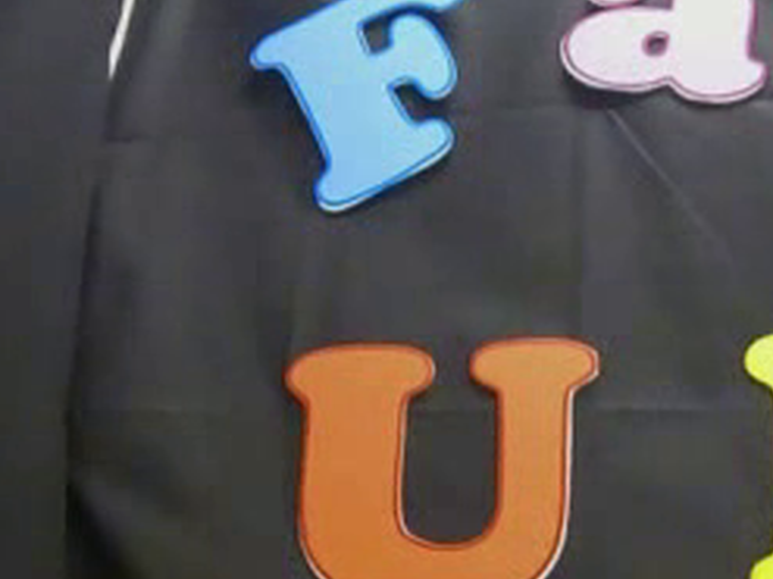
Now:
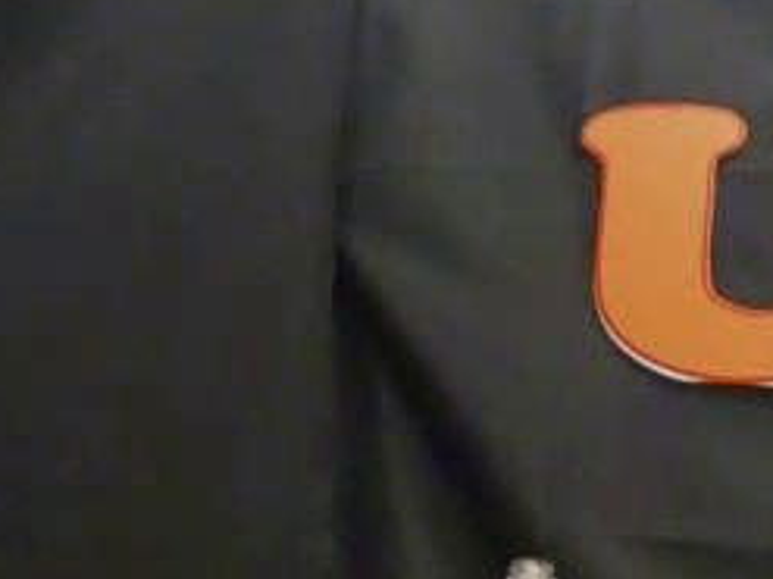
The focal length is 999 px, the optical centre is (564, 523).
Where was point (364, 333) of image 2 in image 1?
[99, 566]
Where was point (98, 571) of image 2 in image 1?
out of view
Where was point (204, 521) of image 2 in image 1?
out of view
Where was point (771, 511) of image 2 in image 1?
out of view
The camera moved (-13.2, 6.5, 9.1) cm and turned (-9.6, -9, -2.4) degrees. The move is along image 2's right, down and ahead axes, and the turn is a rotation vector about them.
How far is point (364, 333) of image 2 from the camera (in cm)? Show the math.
In image 1: (99, 566)
Lens distortion: too large to triangulate
Estimated depth ≈ 89.6 cm
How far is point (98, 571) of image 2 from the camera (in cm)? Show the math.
In image 1: out of view, so can't triangulate
Estimated depth ≈ 71.6 cm
